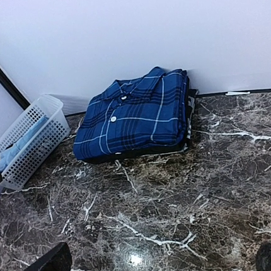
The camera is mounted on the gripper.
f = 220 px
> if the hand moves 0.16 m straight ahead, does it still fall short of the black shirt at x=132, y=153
Yes
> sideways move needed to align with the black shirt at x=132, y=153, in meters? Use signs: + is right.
-0.066
